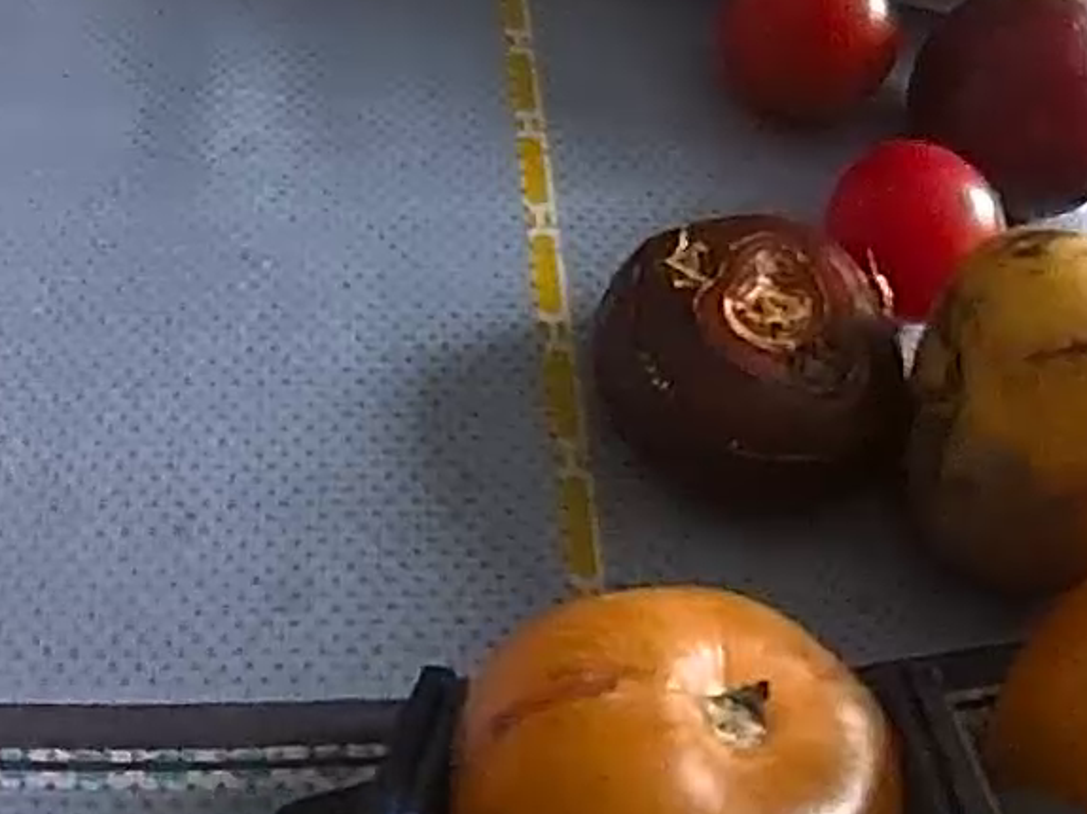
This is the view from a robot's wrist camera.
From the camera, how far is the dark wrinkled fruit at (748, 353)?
The camera is 5.7 in from the dark wrinkled fruit at (748, 353).
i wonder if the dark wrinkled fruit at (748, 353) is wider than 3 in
no
